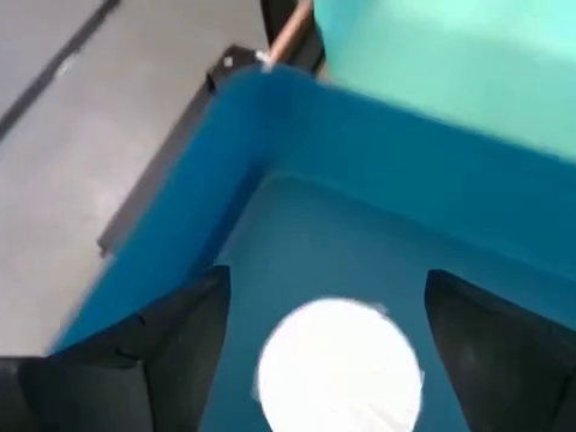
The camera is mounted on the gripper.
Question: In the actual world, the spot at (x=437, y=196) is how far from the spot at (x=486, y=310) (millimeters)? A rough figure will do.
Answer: approx 110 mm

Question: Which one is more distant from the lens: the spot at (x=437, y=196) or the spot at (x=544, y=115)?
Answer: I'd go with the spot at (x=544, y=115).

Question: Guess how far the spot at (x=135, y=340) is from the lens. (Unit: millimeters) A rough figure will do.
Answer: 65 mm, roughly.

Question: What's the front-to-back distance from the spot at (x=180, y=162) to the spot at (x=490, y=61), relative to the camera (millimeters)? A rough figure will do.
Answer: Estimated 90 mm.

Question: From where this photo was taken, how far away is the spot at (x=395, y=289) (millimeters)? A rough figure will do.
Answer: I'd estimate 186 mm.

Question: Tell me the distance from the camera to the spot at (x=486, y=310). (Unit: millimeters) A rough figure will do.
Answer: It's 76 mm away.

